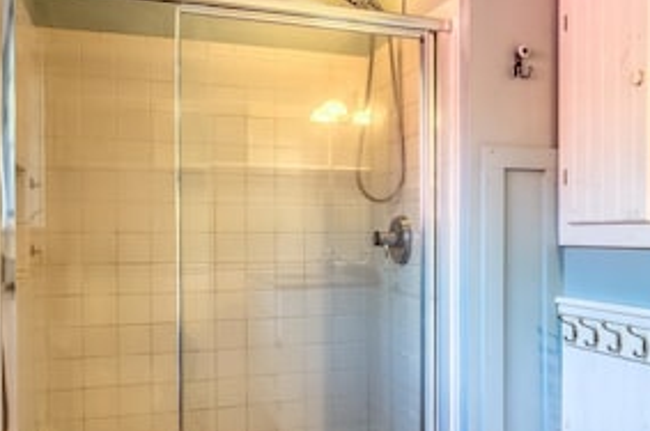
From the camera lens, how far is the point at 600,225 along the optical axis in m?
2.08

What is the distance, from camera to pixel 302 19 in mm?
2380

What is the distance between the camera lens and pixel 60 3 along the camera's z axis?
8.08ft

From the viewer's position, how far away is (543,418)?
90.3 inches

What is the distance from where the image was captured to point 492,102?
7.51ft

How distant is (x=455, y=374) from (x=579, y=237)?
597 mm

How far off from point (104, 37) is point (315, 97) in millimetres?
769

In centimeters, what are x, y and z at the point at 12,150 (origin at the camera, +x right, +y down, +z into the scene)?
(-85, -18, 227)

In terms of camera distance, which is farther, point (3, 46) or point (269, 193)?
point (269, 193)

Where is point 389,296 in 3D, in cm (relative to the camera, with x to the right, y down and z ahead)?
(26, 32, 286)

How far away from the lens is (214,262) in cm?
292

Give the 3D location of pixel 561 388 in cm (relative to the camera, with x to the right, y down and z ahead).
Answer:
(77, 56, 228)

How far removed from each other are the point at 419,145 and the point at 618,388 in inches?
42.3

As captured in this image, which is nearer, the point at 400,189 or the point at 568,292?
the point at 568,292

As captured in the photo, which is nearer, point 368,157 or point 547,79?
point 547,79

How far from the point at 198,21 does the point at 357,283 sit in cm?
113

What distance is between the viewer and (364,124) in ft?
9.71

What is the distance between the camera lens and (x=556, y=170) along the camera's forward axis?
231 centimetres

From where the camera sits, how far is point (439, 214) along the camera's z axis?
8.00ft

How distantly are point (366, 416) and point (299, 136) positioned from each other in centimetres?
116

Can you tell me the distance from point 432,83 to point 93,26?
118 cm
